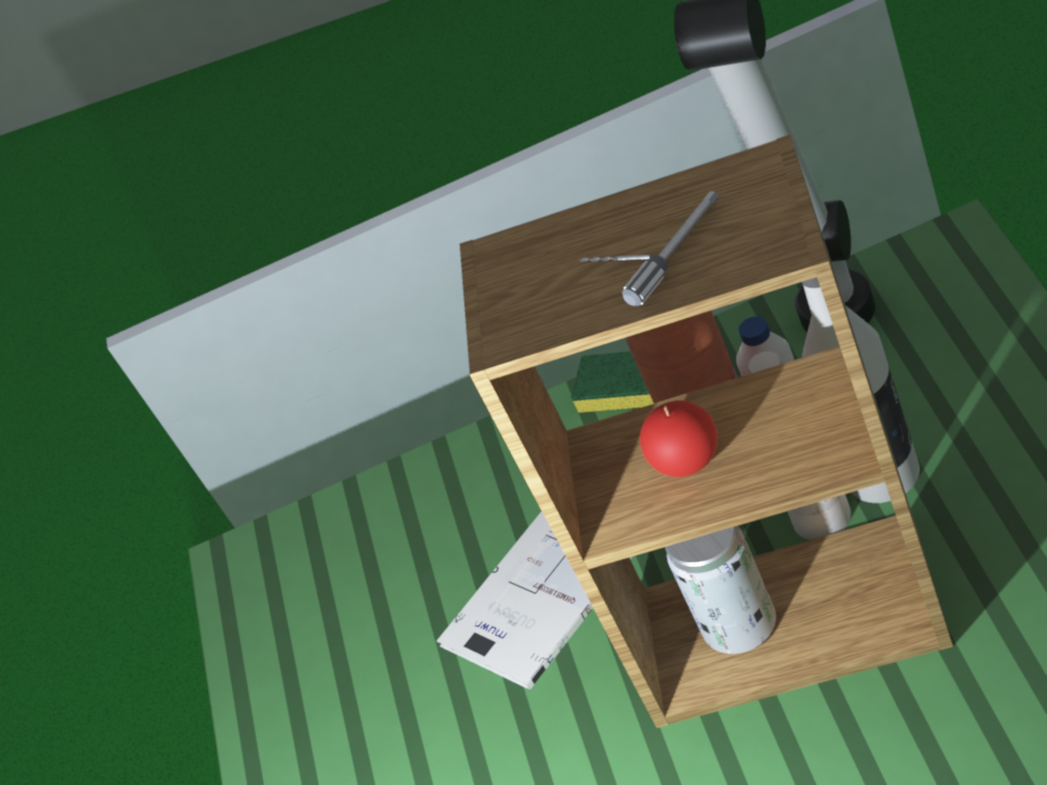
(1) Under 0.9m from the camera, the sponge seen at [609, 383]? Return a boolean.
Solution: false
(2) Looking at this photo, is the jar seen at [723, 590] or the screwdriver seen at [659, 262] farther from where the picture was taken?
Solution: the jar
(3) What depth would a depth sensor at the camera report for point [845, 639]?
Solution: 1.79m
(4) Out of point [914, 447] and point [61, 578], which is closer in?
Solution: point [914, 447]
(5) Does the gap between the lens and point [167, 243] exceed 5.8m? Return a boolean.
Solution: false
